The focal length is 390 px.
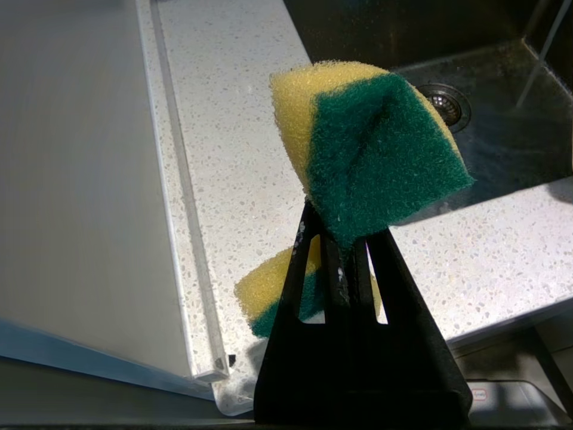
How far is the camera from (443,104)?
0.68m

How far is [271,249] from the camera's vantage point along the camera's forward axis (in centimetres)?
32.8

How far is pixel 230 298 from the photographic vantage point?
0.31 meters

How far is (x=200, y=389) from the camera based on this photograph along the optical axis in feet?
0.86

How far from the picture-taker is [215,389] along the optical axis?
27.7 cm

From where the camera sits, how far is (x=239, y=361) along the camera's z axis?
283mm

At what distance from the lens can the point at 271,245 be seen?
0.33 m

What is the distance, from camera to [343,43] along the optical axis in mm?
649
